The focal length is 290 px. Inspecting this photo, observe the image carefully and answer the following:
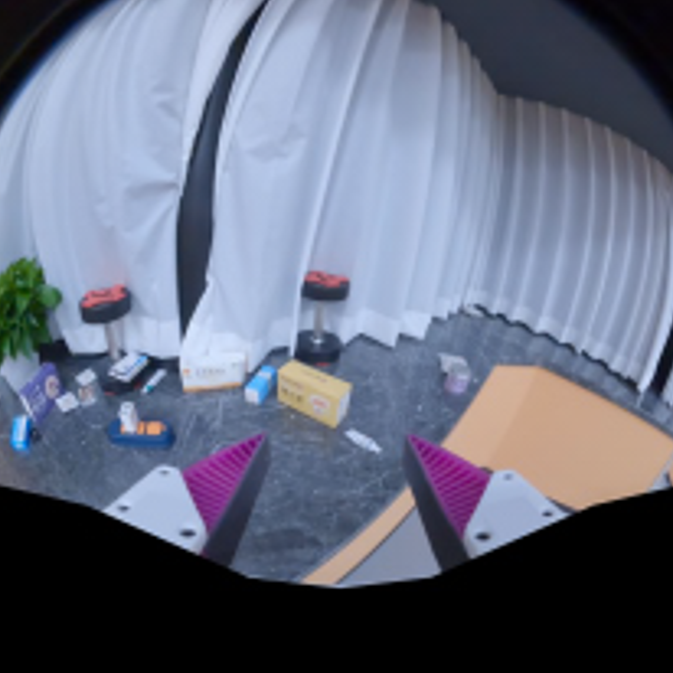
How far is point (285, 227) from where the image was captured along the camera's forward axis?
0.66 m

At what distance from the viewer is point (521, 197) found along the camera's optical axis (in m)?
1.31

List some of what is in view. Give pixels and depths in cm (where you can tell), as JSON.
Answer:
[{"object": "yellow box", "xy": [315, 393], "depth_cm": 65.6}, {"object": "wooden tabletop", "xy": [563, 429], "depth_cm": 71.9}, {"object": "grey floor", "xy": [302, 504], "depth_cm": 46.7}, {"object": "green plant", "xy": [14, 305]}]

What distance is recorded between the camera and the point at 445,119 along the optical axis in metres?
0.72

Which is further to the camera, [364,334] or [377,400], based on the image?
[364,334]

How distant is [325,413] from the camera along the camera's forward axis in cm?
66.3

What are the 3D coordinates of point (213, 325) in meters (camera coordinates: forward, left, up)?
(0.725, 0.332, 0.030)

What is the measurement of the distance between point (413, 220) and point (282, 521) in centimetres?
90.9

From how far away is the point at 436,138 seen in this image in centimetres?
76.9

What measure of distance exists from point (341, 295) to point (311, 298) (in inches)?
3.43

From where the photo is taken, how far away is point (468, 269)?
1464mm

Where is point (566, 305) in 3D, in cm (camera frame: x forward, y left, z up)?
(132.5, -142.4, 18.1)

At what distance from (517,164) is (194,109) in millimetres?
1716

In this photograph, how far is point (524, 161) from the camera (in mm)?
1203

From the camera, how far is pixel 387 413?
74.8cm

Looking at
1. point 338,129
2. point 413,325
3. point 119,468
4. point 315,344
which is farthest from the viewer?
point 413,325

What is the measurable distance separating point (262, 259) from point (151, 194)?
32.3 centimetres

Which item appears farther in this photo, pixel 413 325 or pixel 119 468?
pixel 413 325
